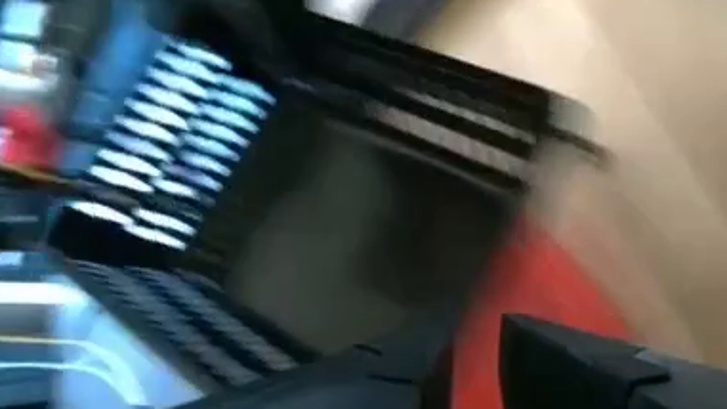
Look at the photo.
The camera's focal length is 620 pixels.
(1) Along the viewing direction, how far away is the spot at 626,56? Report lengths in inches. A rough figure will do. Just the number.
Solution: 16
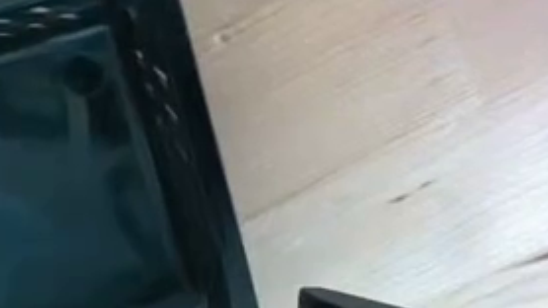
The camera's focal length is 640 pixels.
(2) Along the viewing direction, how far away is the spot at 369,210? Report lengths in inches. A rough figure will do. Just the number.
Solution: 7
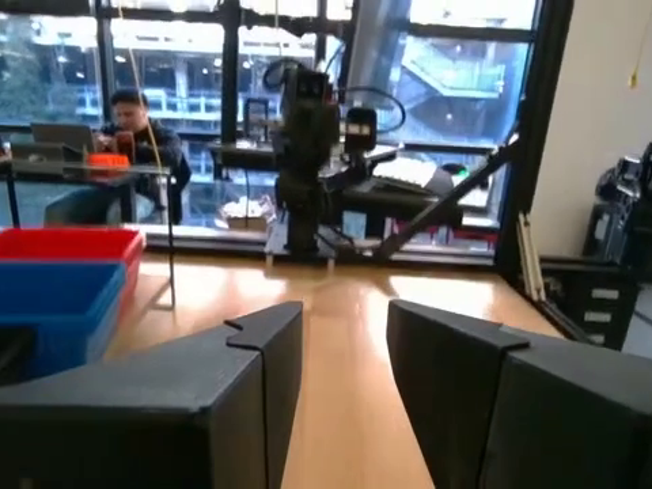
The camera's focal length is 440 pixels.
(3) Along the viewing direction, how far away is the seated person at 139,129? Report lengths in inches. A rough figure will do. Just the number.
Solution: 74
